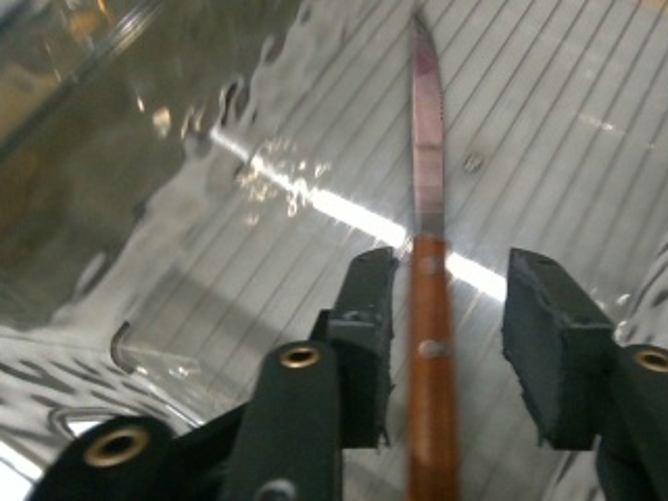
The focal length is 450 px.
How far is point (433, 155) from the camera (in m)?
0.172
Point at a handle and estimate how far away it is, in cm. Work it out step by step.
Location: (433, 353)
Endpoints: (410, 367), (454, 367)
Size in the image = 454 - 410 = 44 px
Real size ≈ 1.4 cm
Depth = focal length × real size / size in the image = 450 × 1.4 / 44 = 14.3 cm
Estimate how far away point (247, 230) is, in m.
0.166
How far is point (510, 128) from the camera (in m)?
0.179
